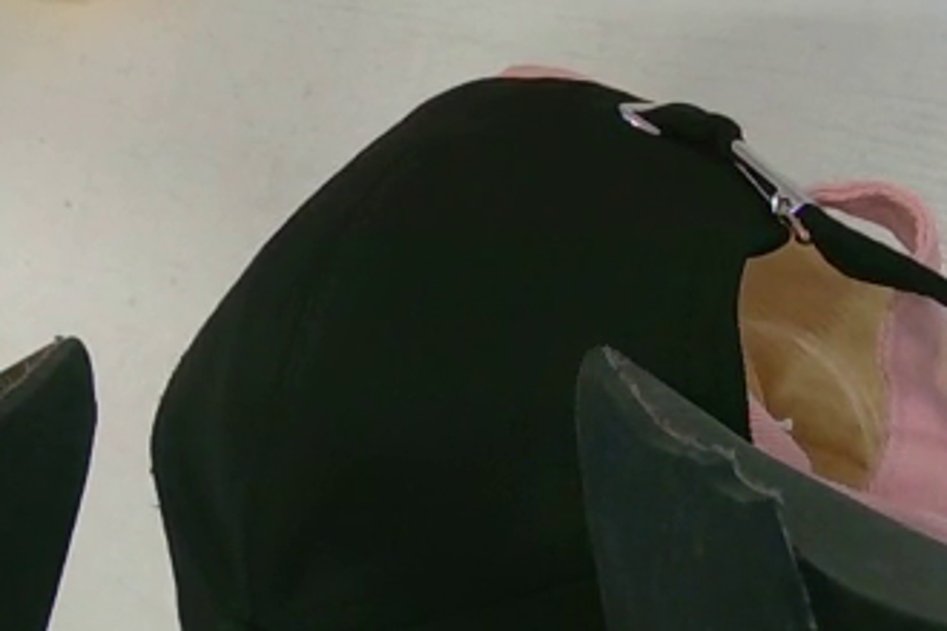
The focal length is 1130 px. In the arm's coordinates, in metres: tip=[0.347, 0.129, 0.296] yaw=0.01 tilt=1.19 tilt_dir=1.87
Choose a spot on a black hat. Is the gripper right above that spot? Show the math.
Black hat: at (368, 480)
Going straight down, the gripper lands at: (490, 394)
Offset right in the image: about -0.021 m
Offset up in the image: about -0.014 m
Image right, in the arm's axes = (cos(yaw), sin(yaw)) = (cos(0.01), sin(0.01)) = (1.000, 0.010)
Image up, in the arm's axes = (-sin(yaw), cos(yaw)) = (-0.010, 1.000)
Move = offset right * image right + offset up * image up = -0.021 * (1.000, 0.010) + (-0.014) * (-0.010, 1.000) = (-0.021, -0.014) m
New position = tip + move = (0.347, 0.129) + (-0.021, -0.014) = (0.326, 0.115) m
Length of the move = sqrt((-0.021)^2 + (-0.014)^2) = 0.025 m
Lined up (within 0.02 m)? 0.025 >= 0.02, so no
